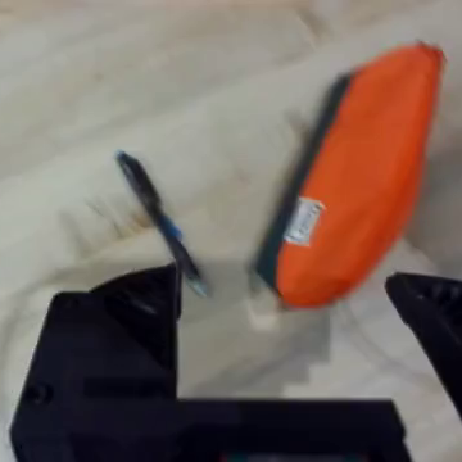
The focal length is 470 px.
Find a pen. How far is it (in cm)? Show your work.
Location: (132, 171)
Opposite edges: (122, 151), (207, 296)
Apparent size = sqrt((207 - 122)^2 + (296 - 151)^2) = 168 px
True size ≈ 14.4 cm
Depth = focal length * true size / apparent size = 470 * 14.4 / 168 = 40.3 cm
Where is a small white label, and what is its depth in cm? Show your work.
Location: (309, 209)
Opposite edges: (296, 243), (313, 200)
Apparent size = sqrt((313 - 296)^2 + (243 - 200)^2) = 46 px
True size ≈ 3.5 cm
Depth = focal length * true size / apparent size = 470 * 3.5 / 46 = 35.8 cm
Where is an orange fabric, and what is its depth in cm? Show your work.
Location: (367, 167)
Opposite edges: (318, 305), (412, 46)
Apparent size = sqrt((412 - 318)^2 + (305 - 46)^2) = 276 px
True size ≈ 21.5 cm
Depth = focal length * true size / apparent size = 470 * 21.5 / 276 = 36.6 cm
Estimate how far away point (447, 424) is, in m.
0.41
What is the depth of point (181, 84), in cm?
41.3
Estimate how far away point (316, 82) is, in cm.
42.4
